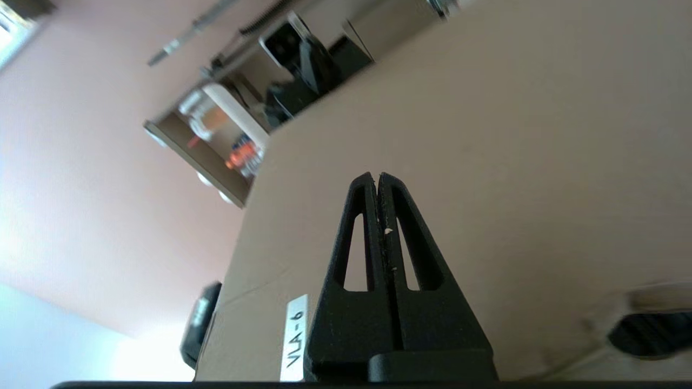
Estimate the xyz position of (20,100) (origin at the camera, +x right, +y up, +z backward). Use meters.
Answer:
(-1.228, 0.355, -1.297)

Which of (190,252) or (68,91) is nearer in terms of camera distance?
(68,91)

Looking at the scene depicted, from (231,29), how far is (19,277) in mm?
1692

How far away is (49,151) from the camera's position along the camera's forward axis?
55.75 inches

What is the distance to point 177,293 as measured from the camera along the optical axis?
6.376 ft

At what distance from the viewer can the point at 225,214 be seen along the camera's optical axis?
167.4cm

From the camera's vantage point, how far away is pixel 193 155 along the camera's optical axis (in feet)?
4.516

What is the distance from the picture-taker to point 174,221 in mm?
1671

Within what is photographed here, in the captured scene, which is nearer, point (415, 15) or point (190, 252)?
point (415, 15)

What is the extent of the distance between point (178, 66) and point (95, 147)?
0.523 m

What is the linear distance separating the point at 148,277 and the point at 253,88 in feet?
4.045

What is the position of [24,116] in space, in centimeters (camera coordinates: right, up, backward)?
(-125.1, 30.3, -133.3)

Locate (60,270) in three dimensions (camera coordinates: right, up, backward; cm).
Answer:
(-146.7, -38.8, -176.1)

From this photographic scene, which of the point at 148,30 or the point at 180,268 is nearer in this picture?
the point at 148,30

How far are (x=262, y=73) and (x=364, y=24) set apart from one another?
0.414 meters

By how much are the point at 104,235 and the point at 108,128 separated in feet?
1.961

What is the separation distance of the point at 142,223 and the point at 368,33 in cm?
134.4

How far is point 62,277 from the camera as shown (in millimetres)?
1784

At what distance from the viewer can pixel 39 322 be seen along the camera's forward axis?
1.808m

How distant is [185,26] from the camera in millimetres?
1206

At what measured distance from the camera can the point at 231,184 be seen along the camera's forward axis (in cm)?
150.0
